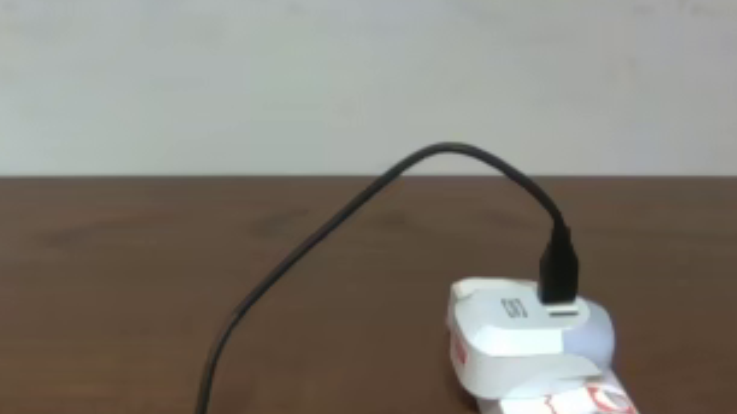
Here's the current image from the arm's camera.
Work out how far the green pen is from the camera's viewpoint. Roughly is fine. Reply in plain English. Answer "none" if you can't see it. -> none
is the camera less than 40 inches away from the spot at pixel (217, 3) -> Yes
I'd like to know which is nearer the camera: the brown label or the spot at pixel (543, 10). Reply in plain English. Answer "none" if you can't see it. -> none
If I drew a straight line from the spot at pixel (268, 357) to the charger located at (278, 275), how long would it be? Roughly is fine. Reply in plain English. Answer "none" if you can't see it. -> Close to 3 inches.
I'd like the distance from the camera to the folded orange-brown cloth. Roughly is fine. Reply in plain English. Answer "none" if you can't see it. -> none
